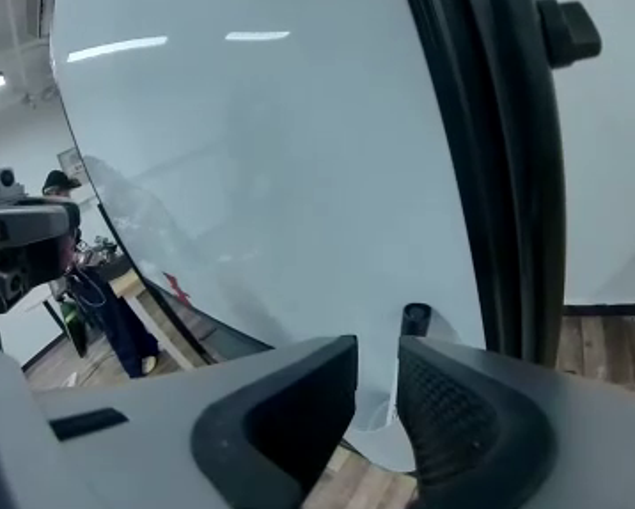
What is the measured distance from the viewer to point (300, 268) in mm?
210

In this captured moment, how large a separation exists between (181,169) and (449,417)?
28.4 cm

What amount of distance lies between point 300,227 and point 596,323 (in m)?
1.458

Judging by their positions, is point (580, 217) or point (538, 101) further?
point (580, 217)

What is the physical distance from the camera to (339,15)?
84 millimetres

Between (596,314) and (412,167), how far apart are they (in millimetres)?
1446

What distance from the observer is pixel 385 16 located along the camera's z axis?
7.4cm

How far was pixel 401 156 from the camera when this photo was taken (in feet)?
0.347

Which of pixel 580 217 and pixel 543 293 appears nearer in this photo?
pixel 543 293

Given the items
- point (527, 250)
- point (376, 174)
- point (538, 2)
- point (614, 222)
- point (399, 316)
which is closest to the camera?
point (538, 2)

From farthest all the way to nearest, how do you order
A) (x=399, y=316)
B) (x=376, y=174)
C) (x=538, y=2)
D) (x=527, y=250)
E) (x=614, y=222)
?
(x=614, y=222)
(x=399, y=316)
(x=376, y=174)
(x=527, y=250)
(x=538, y=2)

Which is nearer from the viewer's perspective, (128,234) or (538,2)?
(538,2)

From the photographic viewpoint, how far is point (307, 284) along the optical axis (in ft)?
0.715

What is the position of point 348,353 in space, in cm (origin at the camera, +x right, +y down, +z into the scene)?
(1.1, 3.9, 10.2)

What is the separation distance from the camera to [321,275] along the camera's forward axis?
0.197m

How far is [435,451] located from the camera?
8.2 centimetres

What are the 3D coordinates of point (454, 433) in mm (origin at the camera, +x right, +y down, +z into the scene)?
(40, 58, 71)

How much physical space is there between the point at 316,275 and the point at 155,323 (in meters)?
1.608

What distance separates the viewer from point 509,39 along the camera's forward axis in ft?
0.157

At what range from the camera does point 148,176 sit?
0.337 m

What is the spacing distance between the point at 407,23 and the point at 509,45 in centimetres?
4.0

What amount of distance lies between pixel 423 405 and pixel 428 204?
0.272 feet

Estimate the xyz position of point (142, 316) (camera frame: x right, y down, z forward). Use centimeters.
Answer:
(-97.4, 36.1, 142.5)
